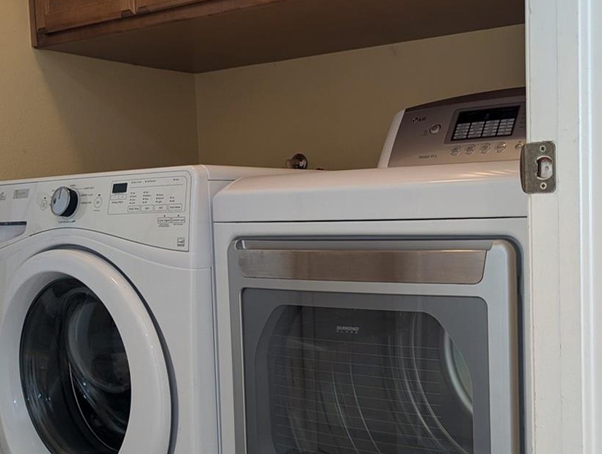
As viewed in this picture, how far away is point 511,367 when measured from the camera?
1.12 m

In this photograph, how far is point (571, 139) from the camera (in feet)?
2.86

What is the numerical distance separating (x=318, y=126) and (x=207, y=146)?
1.69ft

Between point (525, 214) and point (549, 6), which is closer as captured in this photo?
point (549, 6)

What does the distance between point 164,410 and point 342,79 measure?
1.23 metres

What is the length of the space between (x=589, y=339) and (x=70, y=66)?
2022mm

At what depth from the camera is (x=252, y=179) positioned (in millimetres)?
1541

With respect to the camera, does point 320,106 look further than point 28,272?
Yes

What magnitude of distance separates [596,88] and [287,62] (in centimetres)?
177

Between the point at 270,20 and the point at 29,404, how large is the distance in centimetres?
107

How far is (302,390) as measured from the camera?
1.40 m

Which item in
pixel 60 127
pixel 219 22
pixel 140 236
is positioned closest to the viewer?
pixel 140 236

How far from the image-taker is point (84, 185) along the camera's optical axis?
172 cm

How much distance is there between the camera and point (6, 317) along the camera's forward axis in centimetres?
183

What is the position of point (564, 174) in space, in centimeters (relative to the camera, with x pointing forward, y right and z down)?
(88, 29, -6)

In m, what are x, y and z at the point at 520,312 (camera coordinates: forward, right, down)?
(1.12, 0.31, 0.12)

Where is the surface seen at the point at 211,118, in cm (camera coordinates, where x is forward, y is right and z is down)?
(281, -30, -36)

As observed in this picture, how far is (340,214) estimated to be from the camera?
4.38 feet

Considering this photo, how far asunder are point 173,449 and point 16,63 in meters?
1.32

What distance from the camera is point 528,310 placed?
101cm

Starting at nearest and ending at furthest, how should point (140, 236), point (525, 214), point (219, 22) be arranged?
point (525, 214)
point (140, 236)
point (219, 22)

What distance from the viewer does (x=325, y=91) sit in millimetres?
2453

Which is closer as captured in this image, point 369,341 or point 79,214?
point 369,341
